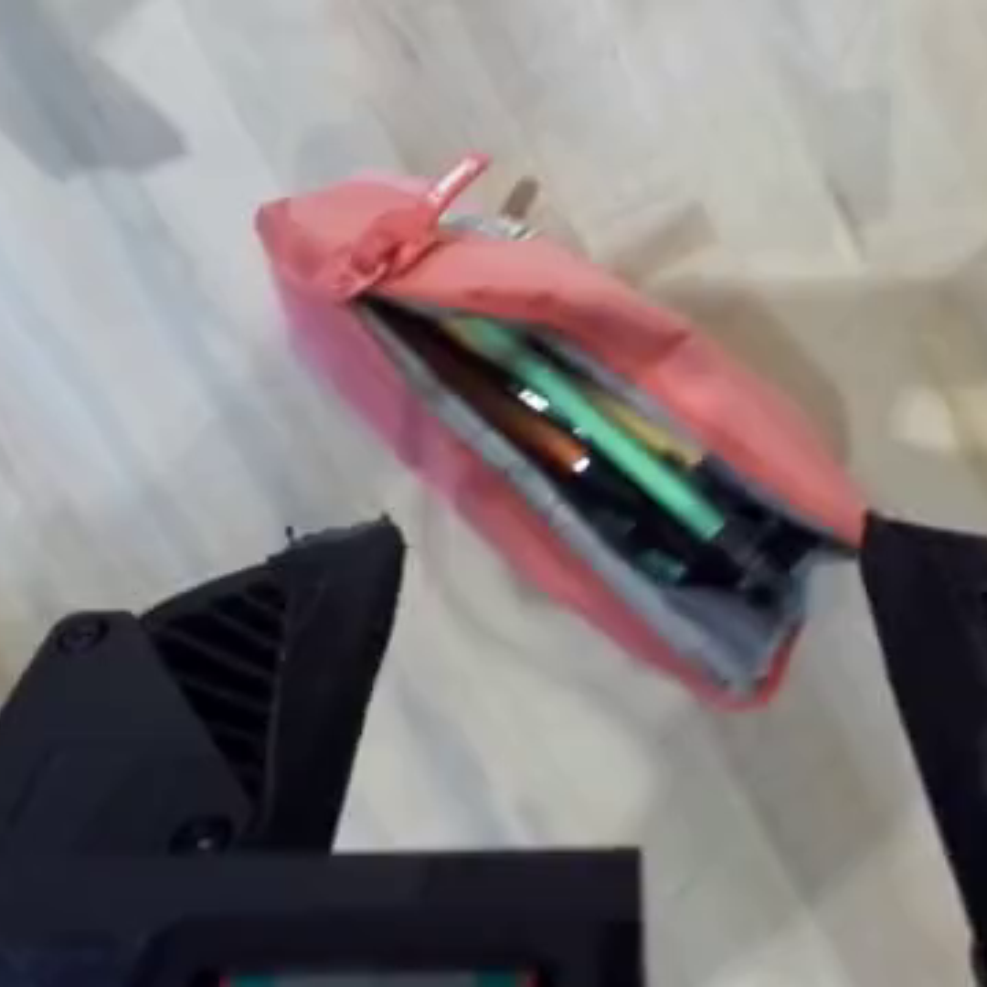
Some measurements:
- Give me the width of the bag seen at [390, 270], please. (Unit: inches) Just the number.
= 3.6
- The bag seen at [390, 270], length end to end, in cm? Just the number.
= 21.8
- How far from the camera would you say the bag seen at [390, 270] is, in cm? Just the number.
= 28.3
